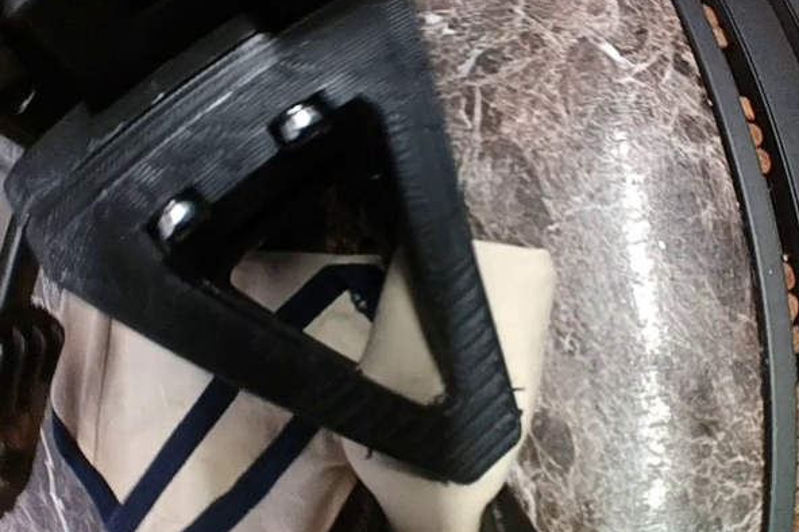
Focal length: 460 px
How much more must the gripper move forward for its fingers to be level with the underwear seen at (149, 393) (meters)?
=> 0.027 m.
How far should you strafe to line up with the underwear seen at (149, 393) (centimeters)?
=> Left: 8.4 cm.
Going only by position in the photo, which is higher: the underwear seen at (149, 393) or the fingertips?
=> The underwear seen at (149, 393).
